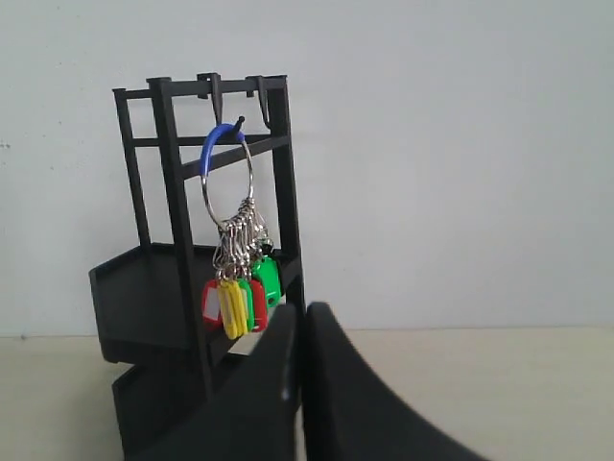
deeper of the rack seen at 154,298 and the point at 214,25: The point at 214,25
nearer to lens (the point at 155,302 / the point at 145,402): The point at 155,302
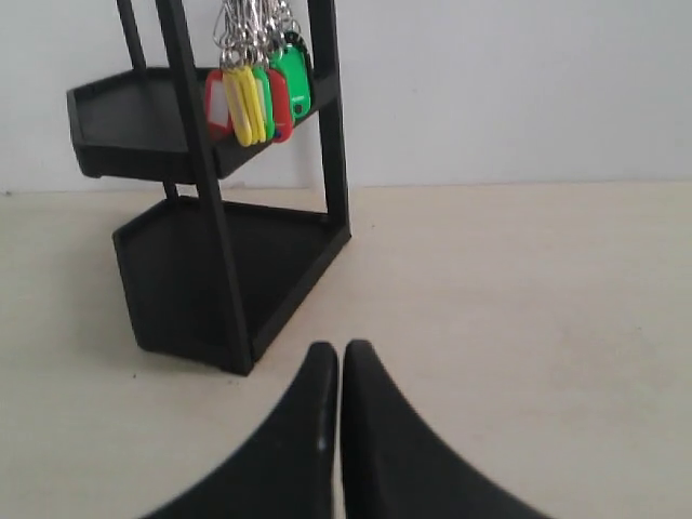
deeper of the rack seen at 227,270 and the point at 598,21: The point at 598,21
nearer to lens (the point at 518,147 / the point at 129,320): The point at 129,320
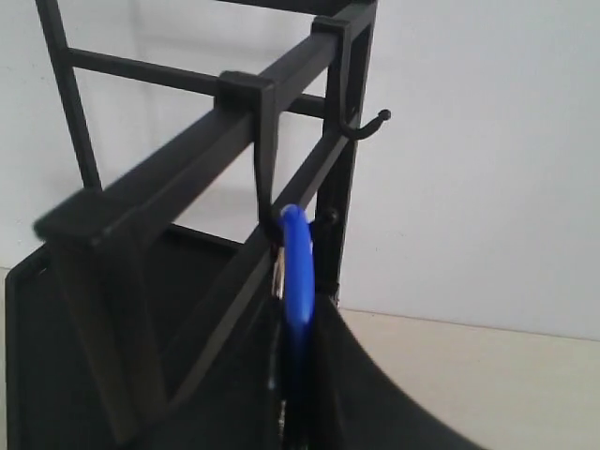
deeper of the blue sleeve seen at 295,267 and the point at 579,116: The point at 579,116
nearer to lens (the point at 567,428 / the point at 227,100): The point at 227,100
